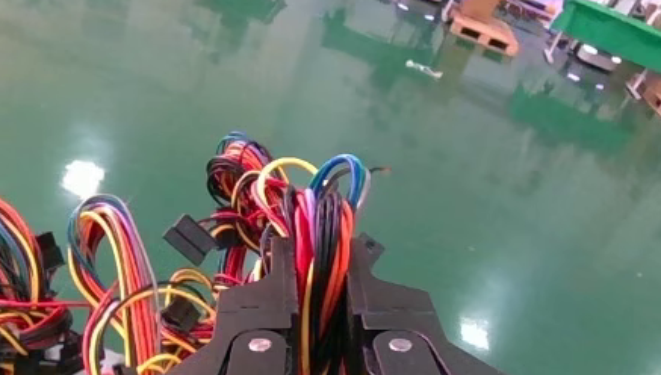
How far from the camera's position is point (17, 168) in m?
1.912

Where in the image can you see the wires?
(318, 334)

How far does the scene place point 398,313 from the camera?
0.411 ft

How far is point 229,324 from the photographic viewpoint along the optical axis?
120 mm

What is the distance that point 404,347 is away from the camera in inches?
4.43

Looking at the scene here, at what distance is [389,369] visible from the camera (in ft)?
0.344

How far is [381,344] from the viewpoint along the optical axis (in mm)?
114

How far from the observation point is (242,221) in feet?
1.043

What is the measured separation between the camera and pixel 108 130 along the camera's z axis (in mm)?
2267
